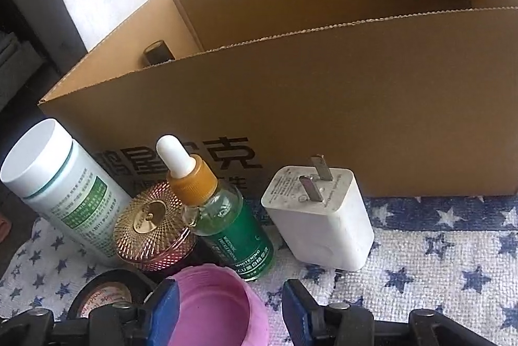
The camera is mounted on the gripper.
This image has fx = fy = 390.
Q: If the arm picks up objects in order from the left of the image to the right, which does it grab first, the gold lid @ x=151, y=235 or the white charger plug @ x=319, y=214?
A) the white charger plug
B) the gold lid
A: B
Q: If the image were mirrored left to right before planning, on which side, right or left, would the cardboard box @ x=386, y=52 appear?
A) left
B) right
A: A
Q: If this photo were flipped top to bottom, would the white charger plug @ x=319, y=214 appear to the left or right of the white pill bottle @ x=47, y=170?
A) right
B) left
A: A
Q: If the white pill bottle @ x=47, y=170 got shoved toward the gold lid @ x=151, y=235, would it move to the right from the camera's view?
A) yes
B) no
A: A
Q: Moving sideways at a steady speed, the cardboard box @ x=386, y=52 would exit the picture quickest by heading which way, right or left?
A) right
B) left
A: A
